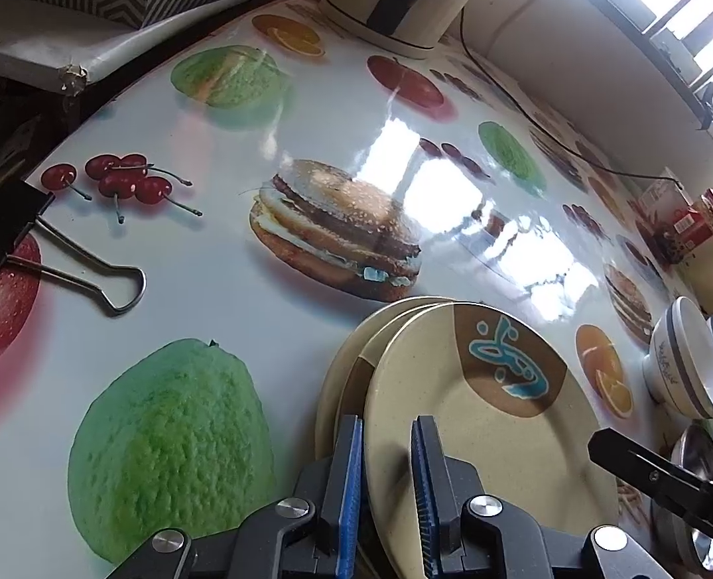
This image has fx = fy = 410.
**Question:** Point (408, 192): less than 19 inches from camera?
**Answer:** Yes.

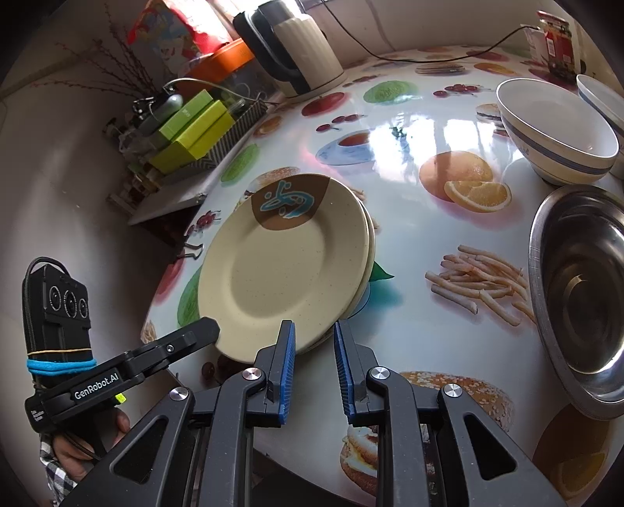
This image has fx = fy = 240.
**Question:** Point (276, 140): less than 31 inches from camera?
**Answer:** Yes.

